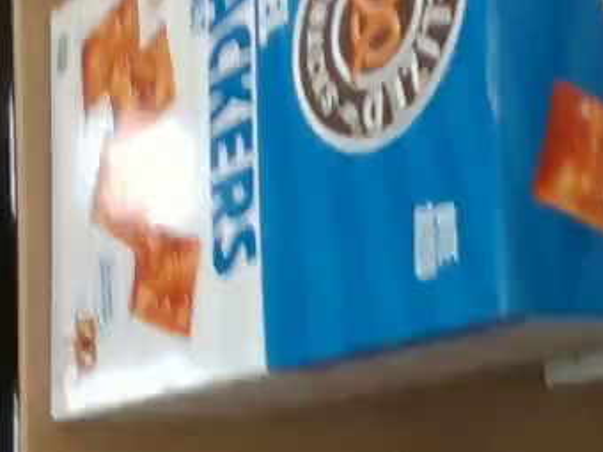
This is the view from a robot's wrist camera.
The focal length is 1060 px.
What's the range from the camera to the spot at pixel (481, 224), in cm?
The camera is 18.7 cm from the spot at pixel (481, 224).
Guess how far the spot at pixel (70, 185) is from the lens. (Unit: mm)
Around 351 mm.
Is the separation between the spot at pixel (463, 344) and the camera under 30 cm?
yes
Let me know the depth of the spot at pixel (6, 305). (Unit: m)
0.375 m.
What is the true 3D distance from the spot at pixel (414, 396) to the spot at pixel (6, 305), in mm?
I get 160 mm.
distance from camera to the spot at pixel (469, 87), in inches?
Maybe 7.7 in.
